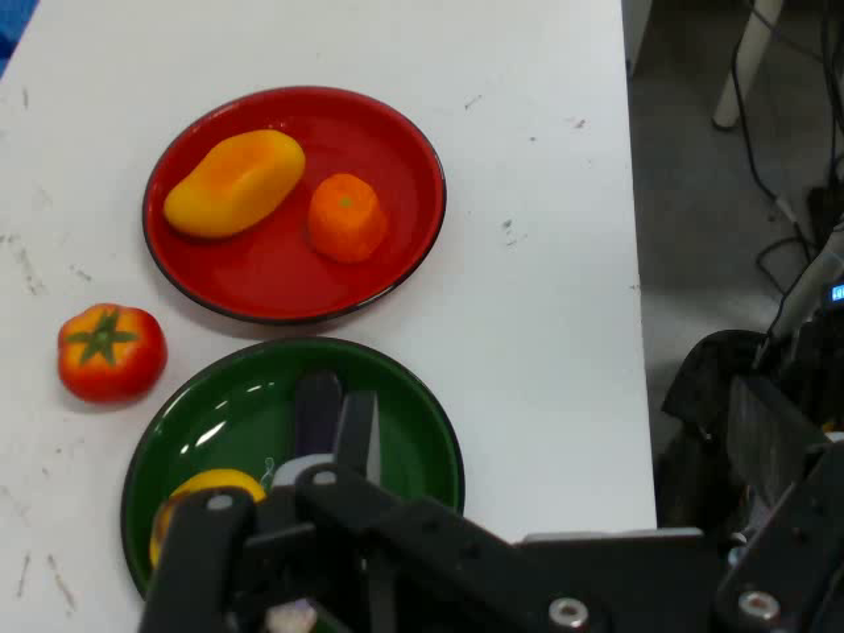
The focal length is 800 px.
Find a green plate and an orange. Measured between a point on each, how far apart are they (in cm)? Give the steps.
Green plate: at (227, 418), depth ≈ 55.5 cm
Orange: at (347, 218), depth ≈ 59.9 cm
Gap in the image plane ≈ 16.5 cm
Depth gap = 59.9 − 55.5 = 4.4 cm
Total distance = √(gap in the image plane² + depth gap²) = √(16.5² + 4.4²) = 17.1 cm
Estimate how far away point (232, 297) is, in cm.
60.8
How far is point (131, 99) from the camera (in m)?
0.732
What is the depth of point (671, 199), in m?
1.604
